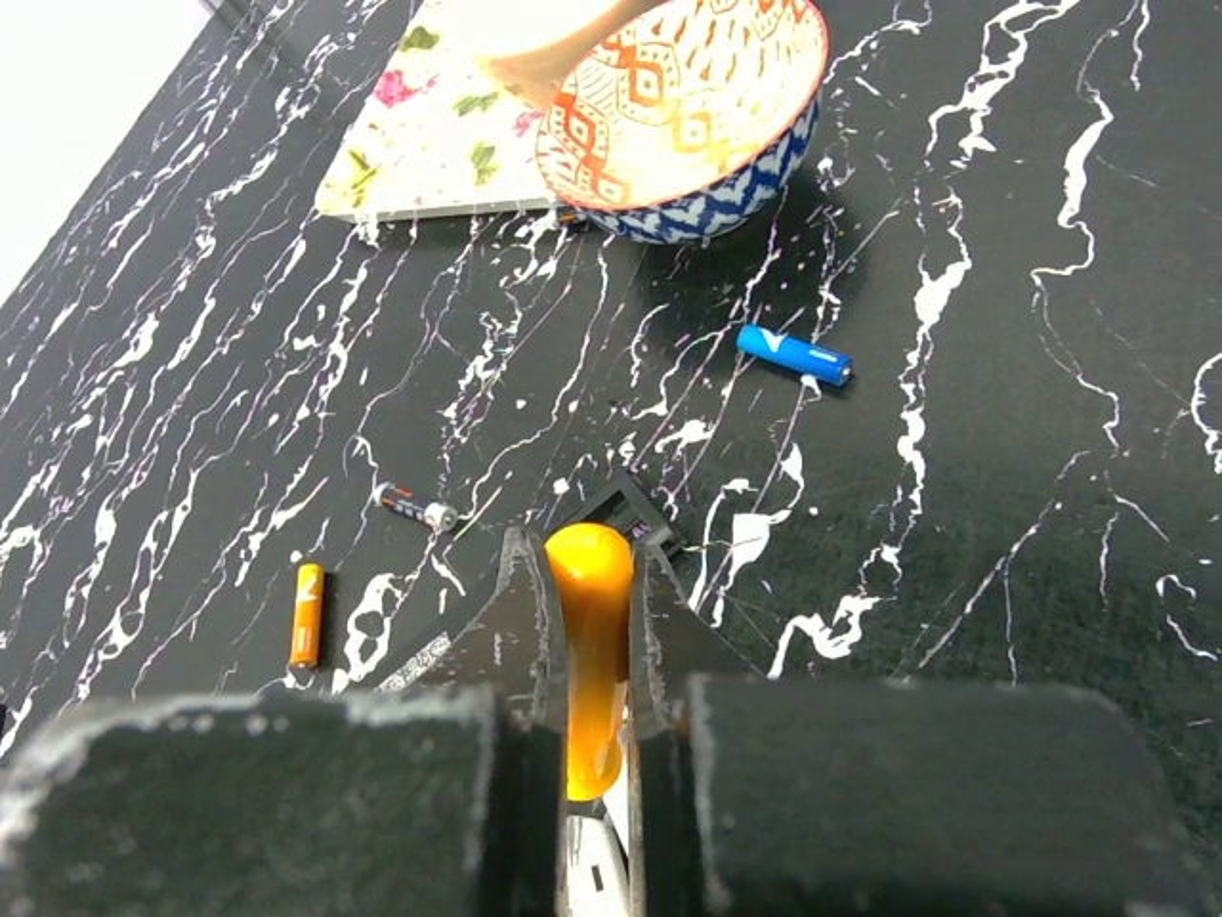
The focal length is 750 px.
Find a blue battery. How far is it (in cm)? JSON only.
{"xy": [793, 354], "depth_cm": 26.5}
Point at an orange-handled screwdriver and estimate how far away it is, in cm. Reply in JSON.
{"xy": [589, 650], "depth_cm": 12.6}
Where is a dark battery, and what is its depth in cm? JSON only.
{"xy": [415, 507], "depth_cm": 30.9}
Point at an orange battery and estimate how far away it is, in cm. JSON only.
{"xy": [306, 612], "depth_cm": 30.9}
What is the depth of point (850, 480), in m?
0.246
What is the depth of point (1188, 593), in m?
0.194
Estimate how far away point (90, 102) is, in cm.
66.4
